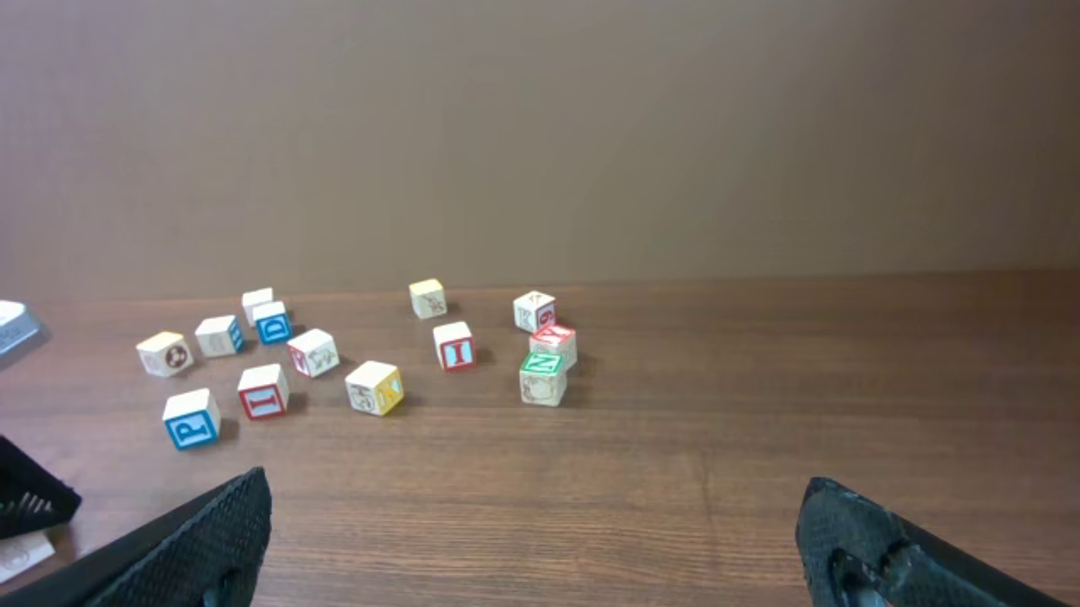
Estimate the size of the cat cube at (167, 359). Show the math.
Actual span: about 4.0 cm
Edge pixels: (156, 336), (175, 374)
Apparent span = sqrt((175 - 156)^2 + (374 - 336)^2) = 42 px
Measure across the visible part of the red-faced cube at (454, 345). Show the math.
Actual span: about 4.0 cm
Edge pixels: (450, 323), (460, 368)
Apparent span = sqrt((460 - 450)^2 + (368 - 323)^2) = 46 px
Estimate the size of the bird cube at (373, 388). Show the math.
Actual span: about 4.3 cm
Edge pixels: (346, 388), (402, 388)
Apparent span = 402 - 346 = 56 px
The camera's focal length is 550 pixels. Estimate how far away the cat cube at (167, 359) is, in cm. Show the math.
Depth = focal length * actual span / apparent span = 550 * 4.0 / 42 = 52.4 cm
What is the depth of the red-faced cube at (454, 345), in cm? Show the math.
Depth = focal length * actual span / apparent span = 550 * 4.0 / 46 = 47.8 cm
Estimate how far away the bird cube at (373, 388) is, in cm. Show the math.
Depth = focal length * actual span / apparent span = 550 * 4.3 / 56 = 42.2 cm
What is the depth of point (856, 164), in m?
0.548
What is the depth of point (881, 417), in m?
0.381
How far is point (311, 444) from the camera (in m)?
0.406
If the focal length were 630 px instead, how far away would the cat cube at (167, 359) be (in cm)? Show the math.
Depth = focal length * actual span / apparent span = 630 * 4.0 / 42 = 60.0 cm
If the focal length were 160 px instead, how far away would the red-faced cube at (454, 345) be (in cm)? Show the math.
Depth = focal length * actual span / apparent span = 160 * 4.0 / 46 = 13.9 cm
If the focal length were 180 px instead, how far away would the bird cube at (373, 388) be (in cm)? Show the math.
Depth = focal length * actual span / apparent span = 180 * 4.3 / 56 = 13.8 cm
